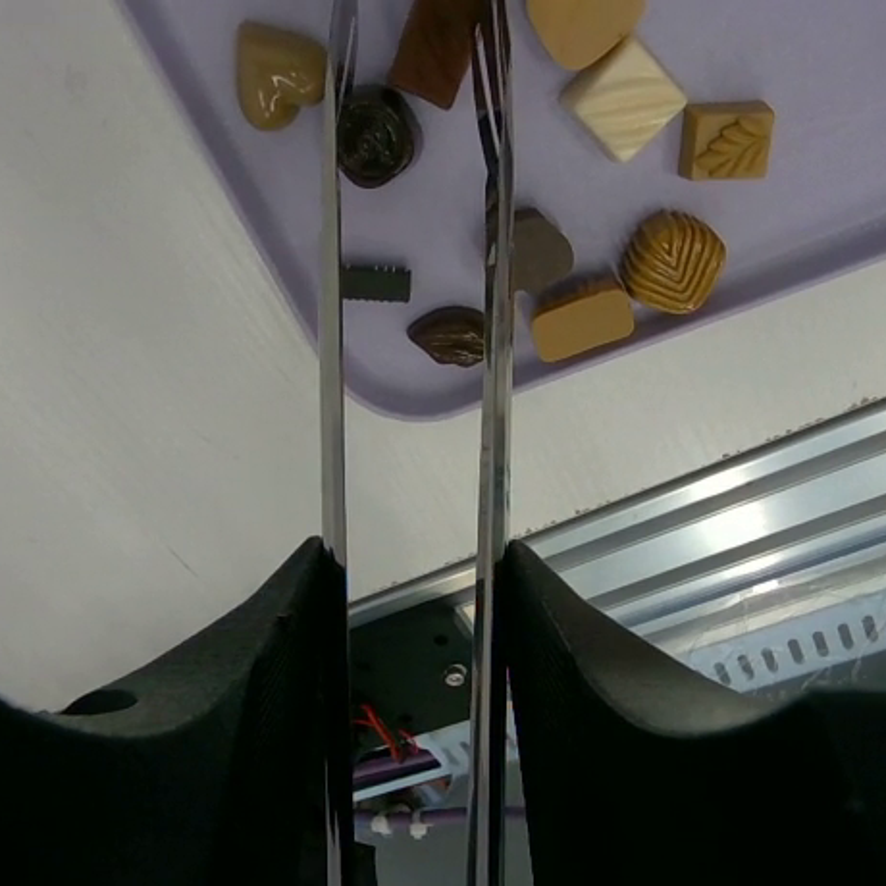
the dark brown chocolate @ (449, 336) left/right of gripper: Right
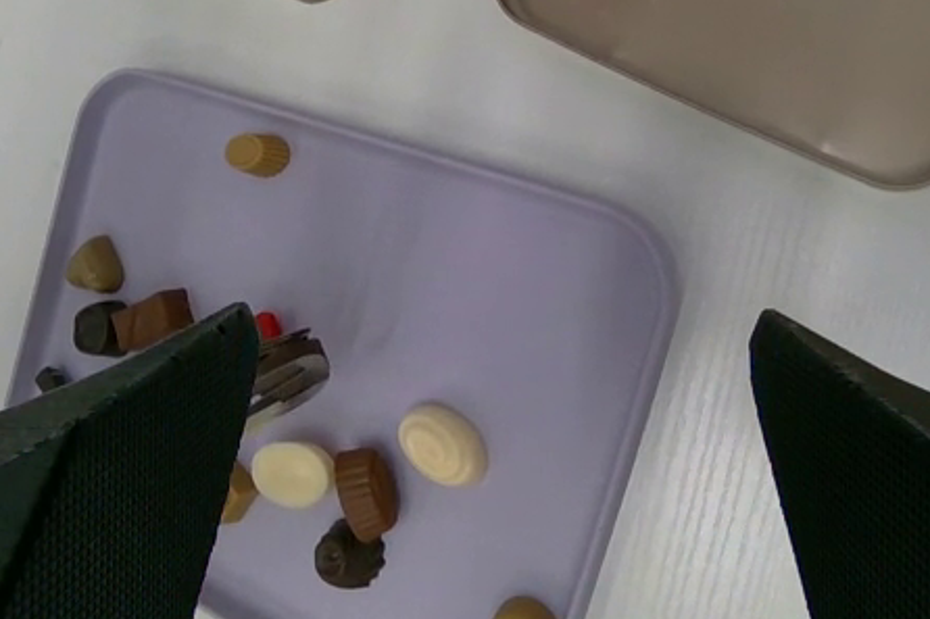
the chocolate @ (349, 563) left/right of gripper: Left
